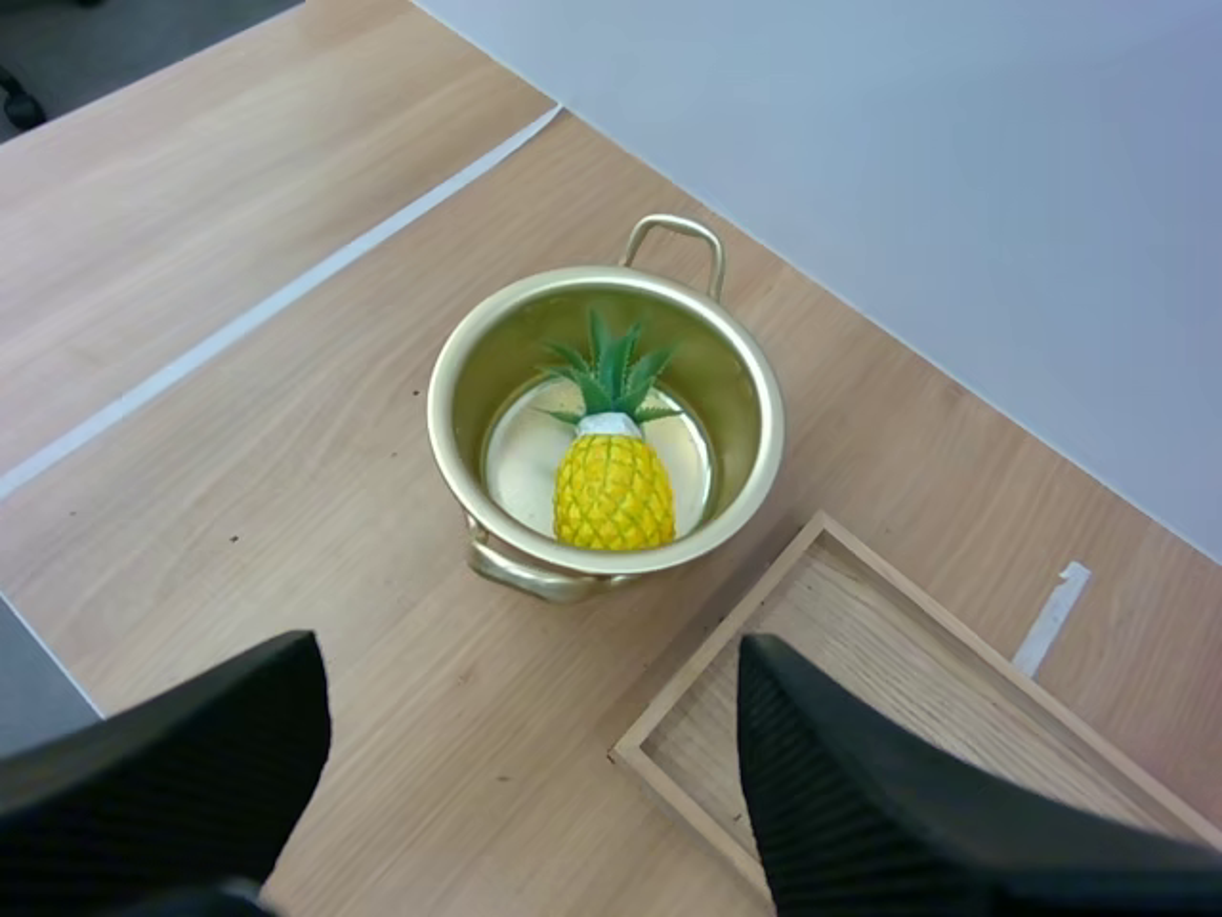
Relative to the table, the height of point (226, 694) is 0.27 m.
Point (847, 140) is 0.10 m above the table.
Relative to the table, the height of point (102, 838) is 0.28 m.
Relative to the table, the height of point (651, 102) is 0.05 m.
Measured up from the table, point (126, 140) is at 0.00 m.
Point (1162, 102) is 0.19 m above the table.
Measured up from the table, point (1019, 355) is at 0.04 m.
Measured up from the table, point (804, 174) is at 0.06 m.
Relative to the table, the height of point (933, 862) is 0.30 m.
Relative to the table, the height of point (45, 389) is 0.00 m.
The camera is 0.37 m above the table.
